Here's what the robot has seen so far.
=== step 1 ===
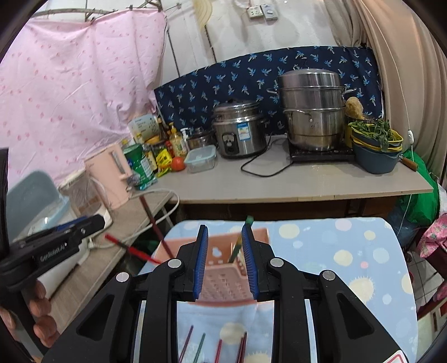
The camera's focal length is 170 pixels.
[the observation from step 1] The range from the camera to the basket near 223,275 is 0.229 meters.
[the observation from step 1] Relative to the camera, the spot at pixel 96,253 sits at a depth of 0.395 meters.
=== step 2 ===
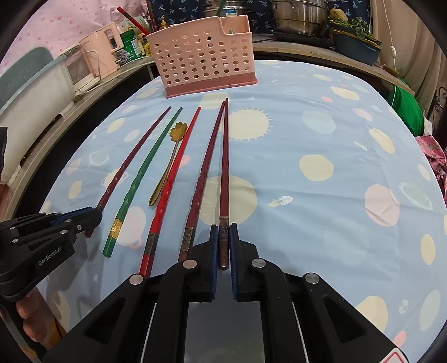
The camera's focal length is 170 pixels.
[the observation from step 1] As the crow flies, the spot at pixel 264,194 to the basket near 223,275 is 0.346 meters.
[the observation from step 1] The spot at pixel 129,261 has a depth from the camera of 0.542 meters.
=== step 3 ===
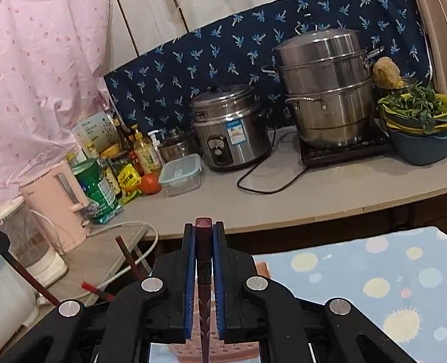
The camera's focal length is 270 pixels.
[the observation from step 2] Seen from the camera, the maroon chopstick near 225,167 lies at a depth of 0.165 meters.
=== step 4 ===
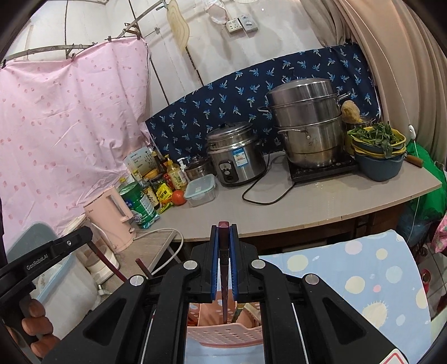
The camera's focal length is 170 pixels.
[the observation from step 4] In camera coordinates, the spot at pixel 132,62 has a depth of 0.811 meters.
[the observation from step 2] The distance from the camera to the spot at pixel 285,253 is 0.112 meters.
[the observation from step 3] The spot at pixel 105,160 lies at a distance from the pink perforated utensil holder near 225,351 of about 0.887 meters.
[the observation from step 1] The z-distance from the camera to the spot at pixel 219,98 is 0.956 meters.
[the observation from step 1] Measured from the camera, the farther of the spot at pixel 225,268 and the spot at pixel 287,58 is the spot at pixel 287,58.
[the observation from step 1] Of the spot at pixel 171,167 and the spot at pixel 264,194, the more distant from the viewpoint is the spot at pixel 171,167.
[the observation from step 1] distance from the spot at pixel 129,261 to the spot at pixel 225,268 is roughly 0.518 meters
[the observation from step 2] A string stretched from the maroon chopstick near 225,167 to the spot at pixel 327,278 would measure 0.131 meters.
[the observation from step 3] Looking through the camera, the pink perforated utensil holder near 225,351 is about 0.348 meters away.
